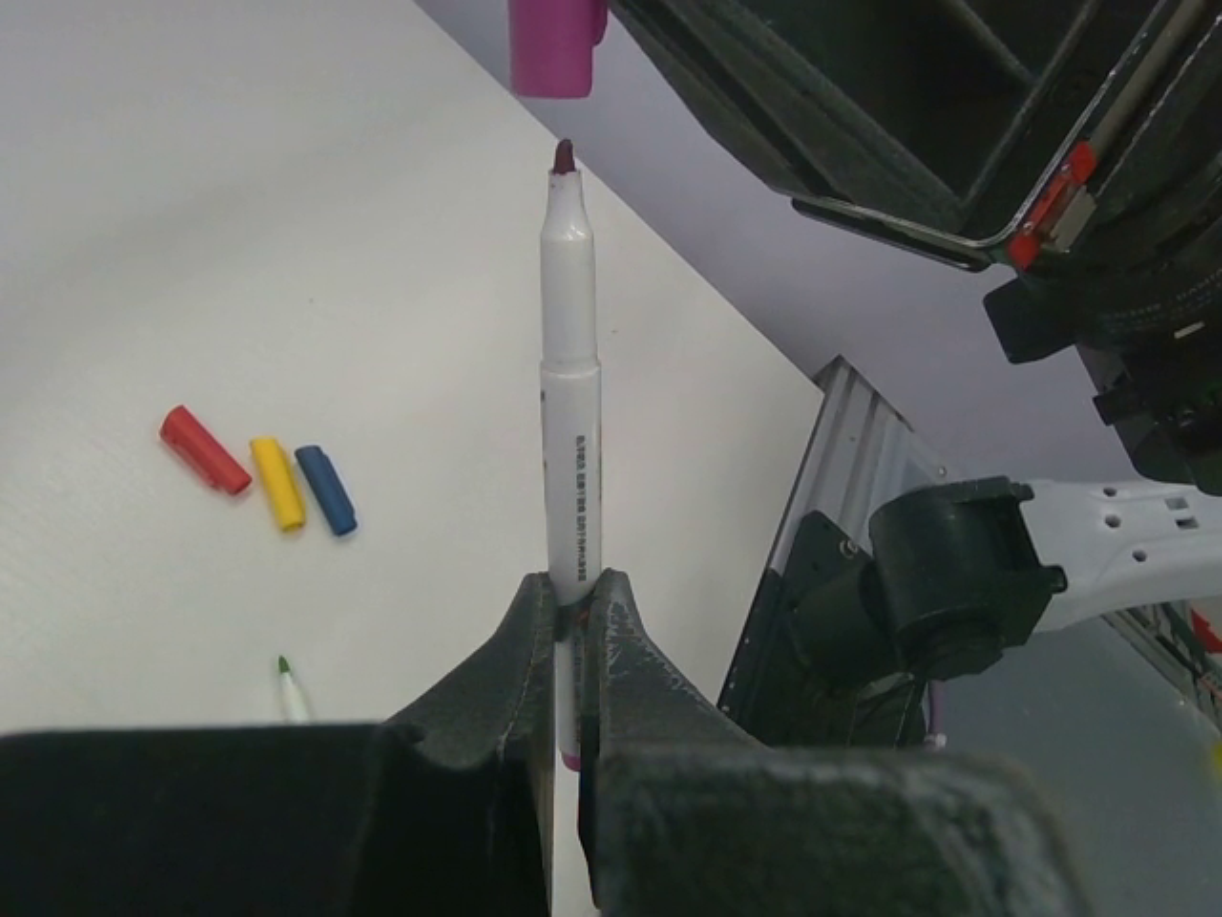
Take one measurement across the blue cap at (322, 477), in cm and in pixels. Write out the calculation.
Real size ≈ 4.4 cm
Edge pixels: (306, 445), (349, 532)
Size in pixels = √((349 − 306)² + (532 − 445)²) = 97 px
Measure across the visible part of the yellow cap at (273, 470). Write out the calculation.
Real size ≈ 4.2 cm
Edge pixels: (263, 438), (293, 528)
Size in pixels = √((293 − 263)² + (528 − 438)²) = 95 px
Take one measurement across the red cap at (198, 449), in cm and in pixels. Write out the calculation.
Real size ≈ 4.1 cm
Edge pixels: (166, 415), (238, 491)
Size in pixels = √((238 − 166)² + (491 − 415)²) = 105 px
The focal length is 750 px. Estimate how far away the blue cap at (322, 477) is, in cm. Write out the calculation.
Distance from the camera = focal length × real size / size in pixels = 750 × 4.4 / 97 = 34.0 cm
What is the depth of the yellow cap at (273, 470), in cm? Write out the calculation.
Distance from the camera = focal length × real size / size in pixels = 750 × 4.2 / 95 = 33.2 cm
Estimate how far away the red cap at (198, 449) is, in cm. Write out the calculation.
Distance from the camera = focal length × real size / size in pixels = 750 × 4.1 / 105 = 29.3 cm
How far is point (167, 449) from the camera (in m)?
0.299
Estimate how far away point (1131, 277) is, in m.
0.182
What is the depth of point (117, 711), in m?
0.248
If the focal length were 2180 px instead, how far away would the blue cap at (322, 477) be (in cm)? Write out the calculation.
Distance from the camera = focal length × real size / size in pixels = 2180 × 4.4 / 97 = 98.9 cm
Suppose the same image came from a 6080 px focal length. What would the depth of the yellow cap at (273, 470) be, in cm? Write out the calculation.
Distance from the camera = focal length × real size / size in pixels = 6080 × 4.2 / 95 = 268.8 cm
